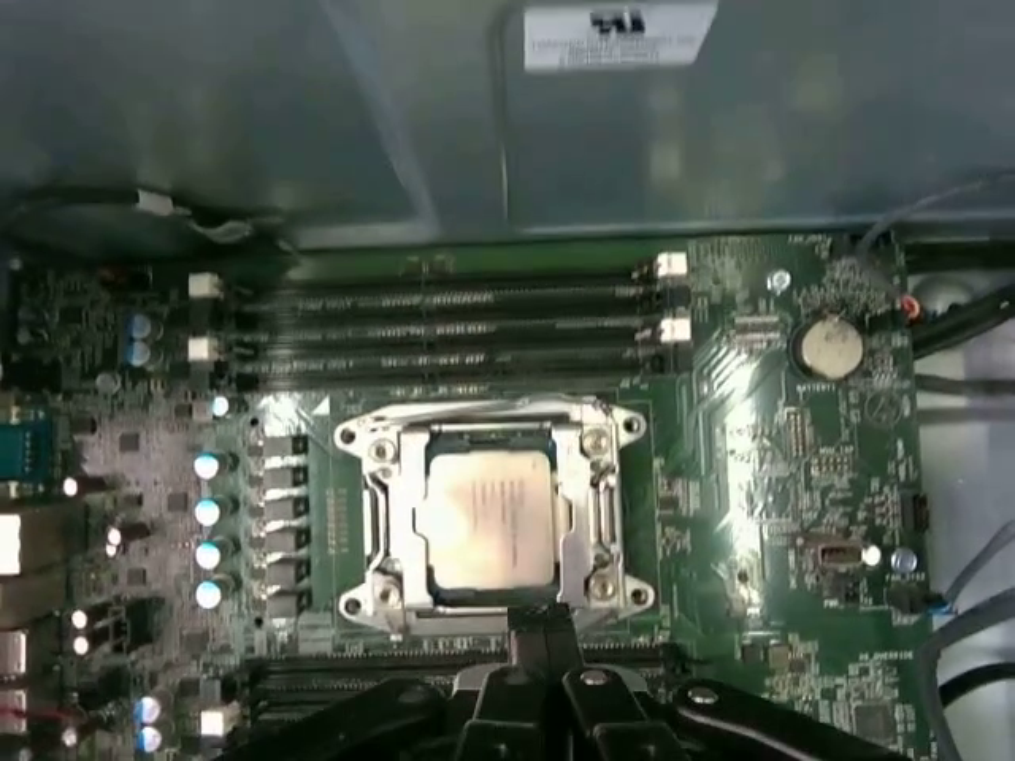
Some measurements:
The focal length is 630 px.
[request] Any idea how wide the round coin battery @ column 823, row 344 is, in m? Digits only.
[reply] 0.021
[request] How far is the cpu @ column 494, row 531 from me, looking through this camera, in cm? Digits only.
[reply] 20.0
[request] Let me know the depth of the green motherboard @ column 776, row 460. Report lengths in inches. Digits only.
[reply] 8.2
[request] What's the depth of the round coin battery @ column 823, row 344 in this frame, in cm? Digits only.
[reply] 20.4
